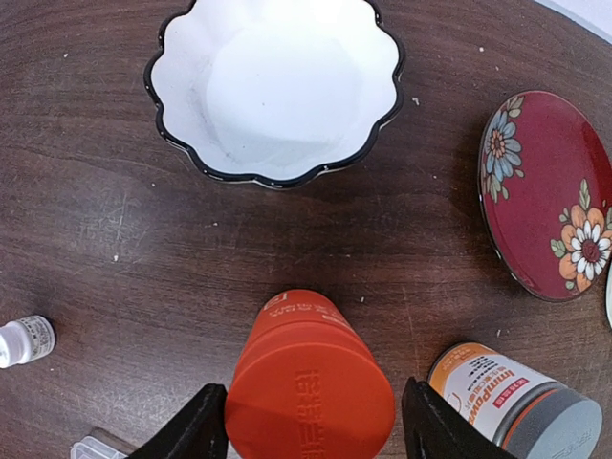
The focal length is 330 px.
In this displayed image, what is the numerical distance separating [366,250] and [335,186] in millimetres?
43

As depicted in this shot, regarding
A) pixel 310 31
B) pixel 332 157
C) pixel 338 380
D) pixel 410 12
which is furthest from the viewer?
pixel 410 12

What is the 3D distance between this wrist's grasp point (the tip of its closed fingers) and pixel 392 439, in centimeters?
14.4

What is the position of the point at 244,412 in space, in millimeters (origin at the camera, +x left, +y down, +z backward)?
(19, 53, -81)

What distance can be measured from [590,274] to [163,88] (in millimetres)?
320

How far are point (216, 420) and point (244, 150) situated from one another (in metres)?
0.15

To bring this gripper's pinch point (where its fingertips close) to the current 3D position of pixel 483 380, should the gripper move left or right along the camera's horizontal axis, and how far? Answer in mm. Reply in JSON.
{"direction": "right", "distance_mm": 88}

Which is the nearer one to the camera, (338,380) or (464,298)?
(338,380)

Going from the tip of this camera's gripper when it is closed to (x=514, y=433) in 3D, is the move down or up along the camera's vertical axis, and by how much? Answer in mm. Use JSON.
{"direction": "down", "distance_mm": 32}

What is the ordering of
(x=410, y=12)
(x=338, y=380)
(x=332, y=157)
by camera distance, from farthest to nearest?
1. (x=410, y=12)
2. (x=332, y=157)
3. (x=338, y=380)

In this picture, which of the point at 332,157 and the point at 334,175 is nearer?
the point at 332,157

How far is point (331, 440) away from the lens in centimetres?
8.2

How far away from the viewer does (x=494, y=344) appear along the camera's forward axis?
0.20 m

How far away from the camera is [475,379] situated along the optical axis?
0.14 m

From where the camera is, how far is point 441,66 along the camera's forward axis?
0.21m

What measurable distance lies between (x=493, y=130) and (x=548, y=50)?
0.15m

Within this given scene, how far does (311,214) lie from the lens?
193mm

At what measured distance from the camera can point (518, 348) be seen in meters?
0.20

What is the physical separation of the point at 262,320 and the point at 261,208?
0.08 meters

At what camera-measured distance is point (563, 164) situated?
0.20 m

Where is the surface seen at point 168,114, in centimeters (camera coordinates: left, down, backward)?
(7.4, -5.9, -15.2)

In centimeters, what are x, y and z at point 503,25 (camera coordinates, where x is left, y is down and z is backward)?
(-17.1, -17.9, -21.4)

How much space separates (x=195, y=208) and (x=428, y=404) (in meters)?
0.16

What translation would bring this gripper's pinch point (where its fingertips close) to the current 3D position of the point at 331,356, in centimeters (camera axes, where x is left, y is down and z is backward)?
(-0.4, -1.9, 0.8)

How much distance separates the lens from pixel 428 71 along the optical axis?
0.20 meters

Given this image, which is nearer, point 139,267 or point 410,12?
point 139,267

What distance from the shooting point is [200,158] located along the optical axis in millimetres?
148
